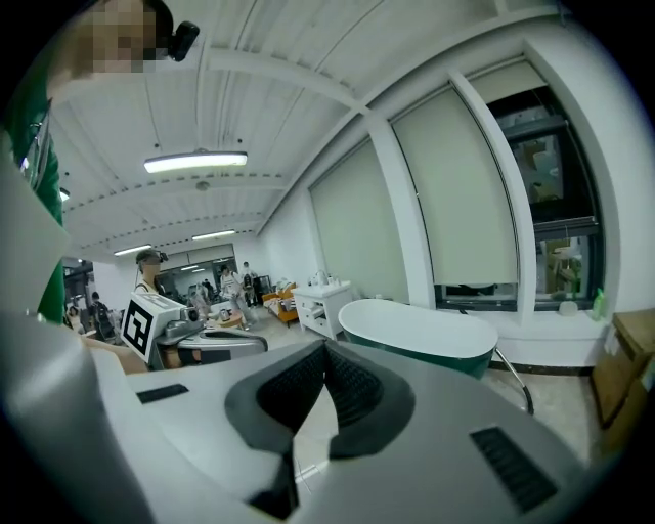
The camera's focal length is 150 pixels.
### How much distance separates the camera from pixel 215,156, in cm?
122.8 centimetres

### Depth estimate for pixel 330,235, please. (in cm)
249.7 centimetres

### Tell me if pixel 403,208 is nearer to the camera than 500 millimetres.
no

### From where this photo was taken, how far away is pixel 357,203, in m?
1.927 metres

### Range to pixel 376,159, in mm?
1553 millimetres

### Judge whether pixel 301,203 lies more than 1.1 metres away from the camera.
yes

